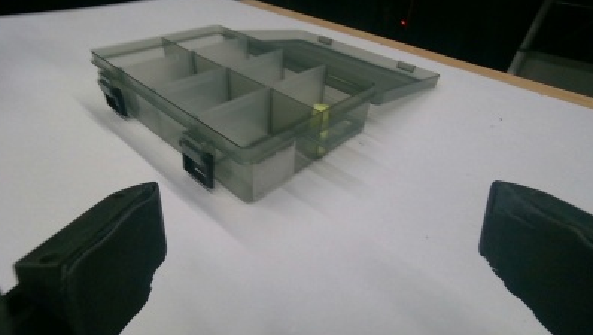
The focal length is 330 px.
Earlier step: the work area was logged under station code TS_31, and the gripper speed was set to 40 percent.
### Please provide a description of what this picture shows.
An open, translucent grey plastic compartment box with a small yellow object in it rests on a white surface, with two dark gripper fingers visible at the lower left and right.

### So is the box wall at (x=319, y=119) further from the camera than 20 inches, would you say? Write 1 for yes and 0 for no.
0

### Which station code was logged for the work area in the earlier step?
TS_31

